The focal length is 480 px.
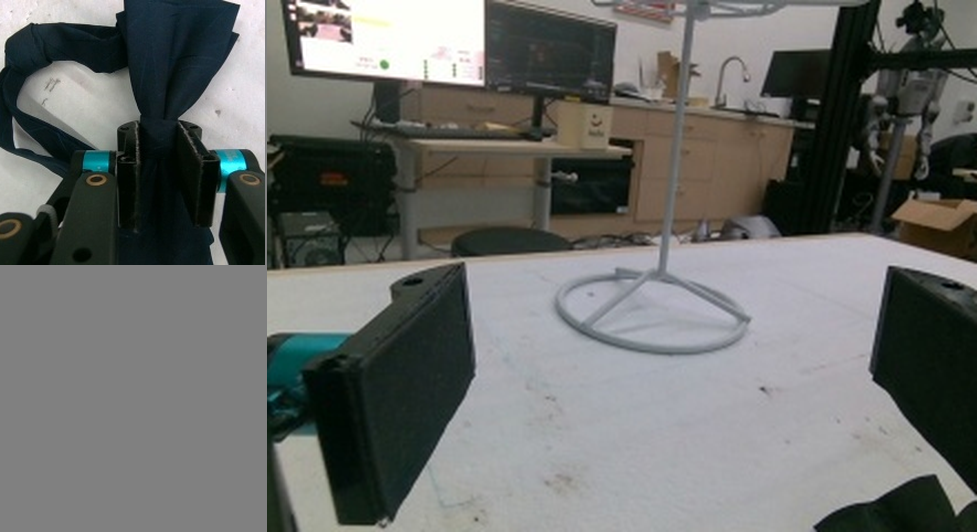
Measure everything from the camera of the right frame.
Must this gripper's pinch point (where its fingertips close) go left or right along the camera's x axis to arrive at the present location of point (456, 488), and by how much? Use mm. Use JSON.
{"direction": "left", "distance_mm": 70}

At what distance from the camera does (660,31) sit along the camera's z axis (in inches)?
120.56

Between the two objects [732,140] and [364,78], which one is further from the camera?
[732,140]

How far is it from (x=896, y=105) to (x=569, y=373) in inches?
145.29

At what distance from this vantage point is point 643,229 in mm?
3216

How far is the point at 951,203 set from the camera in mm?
2158

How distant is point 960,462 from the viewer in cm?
7.4

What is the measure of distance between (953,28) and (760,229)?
2.62m

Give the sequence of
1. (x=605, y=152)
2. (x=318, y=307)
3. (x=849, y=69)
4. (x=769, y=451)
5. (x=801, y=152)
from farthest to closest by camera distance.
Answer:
(x=801, y=152) > (x=605, y=152) > (x=849, y=69) > (x=318, y=307) > (x=769, y=451)

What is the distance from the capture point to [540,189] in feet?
6.98

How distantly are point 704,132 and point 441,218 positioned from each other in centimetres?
192.7

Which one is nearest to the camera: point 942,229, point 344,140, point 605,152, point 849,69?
point 849,69

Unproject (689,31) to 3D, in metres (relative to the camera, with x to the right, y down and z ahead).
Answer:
(0.044, -0.151, 0.309)

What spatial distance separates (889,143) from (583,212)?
219.3cm

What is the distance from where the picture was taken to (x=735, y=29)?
3.23 meters

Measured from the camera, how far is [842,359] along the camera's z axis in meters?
0.31

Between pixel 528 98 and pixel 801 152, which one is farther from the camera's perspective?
pixel 801 152

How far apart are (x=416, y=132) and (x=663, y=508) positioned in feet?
5.08

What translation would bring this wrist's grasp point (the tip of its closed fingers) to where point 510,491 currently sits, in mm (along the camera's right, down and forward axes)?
(-51, 75, 63)

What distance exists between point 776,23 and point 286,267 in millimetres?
3305

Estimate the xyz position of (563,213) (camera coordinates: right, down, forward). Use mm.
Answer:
(-352, -312, 2891)

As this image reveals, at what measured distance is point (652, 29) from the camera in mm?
3034

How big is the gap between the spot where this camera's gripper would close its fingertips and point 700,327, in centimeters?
22.8

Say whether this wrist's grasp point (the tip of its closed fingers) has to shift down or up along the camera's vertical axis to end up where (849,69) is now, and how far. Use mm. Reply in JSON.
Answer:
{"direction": "up", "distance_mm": 589}

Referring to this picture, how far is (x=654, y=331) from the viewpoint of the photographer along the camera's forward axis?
31.9cm

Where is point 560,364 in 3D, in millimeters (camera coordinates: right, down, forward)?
(-34, 54, 266)
